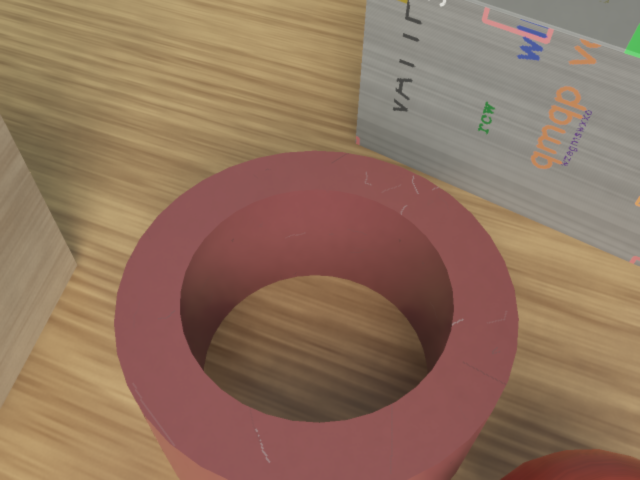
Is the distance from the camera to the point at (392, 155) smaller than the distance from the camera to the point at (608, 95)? no
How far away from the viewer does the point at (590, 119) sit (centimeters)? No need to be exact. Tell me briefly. 21 cm.
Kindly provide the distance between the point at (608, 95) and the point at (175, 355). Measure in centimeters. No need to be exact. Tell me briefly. They're about 15 cm apart.
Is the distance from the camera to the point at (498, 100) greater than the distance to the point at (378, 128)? no
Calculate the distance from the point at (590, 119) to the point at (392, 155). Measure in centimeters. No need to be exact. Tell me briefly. approx 9 cm
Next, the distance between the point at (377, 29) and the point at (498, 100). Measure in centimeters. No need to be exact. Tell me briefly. About 5 cm, straight-line.
